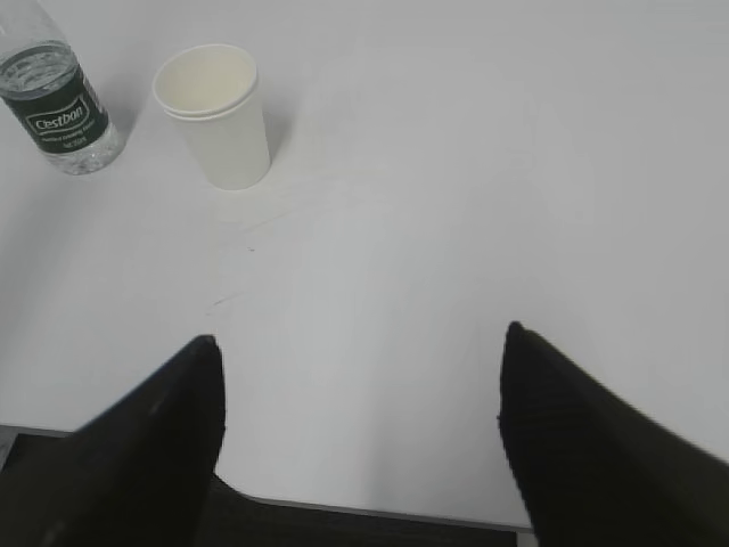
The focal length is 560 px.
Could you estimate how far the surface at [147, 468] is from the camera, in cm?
The surface at [147, 468] sits about 8.2 centimetres away.
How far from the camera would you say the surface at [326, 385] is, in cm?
The camera is 34.8 centimetres from the surface at [326, 385].
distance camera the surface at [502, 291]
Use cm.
It's roughly 37.9 centimetres from the lens.
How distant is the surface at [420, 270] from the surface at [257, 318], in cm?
approx 11.7 centimetres
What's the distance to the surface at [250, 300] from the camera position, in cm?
The camera is 38.7 centimetres from the surface at [250, 300].
